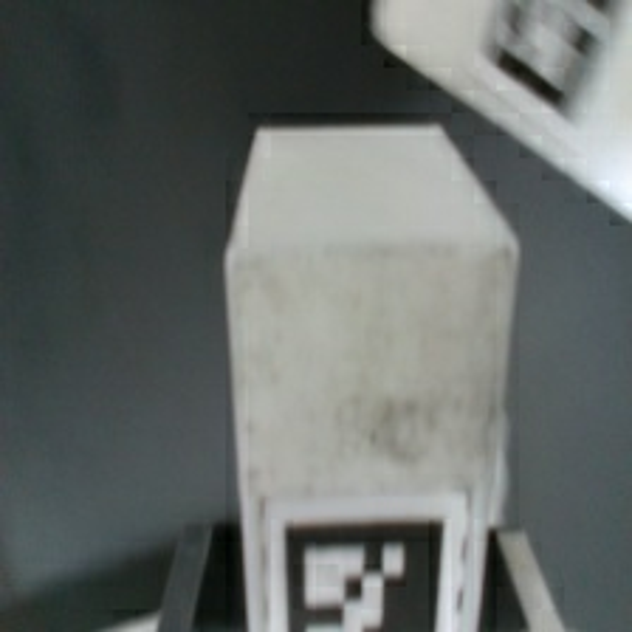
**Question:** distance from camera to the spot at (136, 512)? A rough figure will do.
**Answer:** 17 cm

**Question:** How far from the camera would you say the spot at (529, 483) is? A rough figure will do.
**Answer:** 15 cm

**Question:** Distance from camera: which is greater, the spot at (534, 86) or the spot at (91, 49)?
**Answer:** The spot at (91, 49)

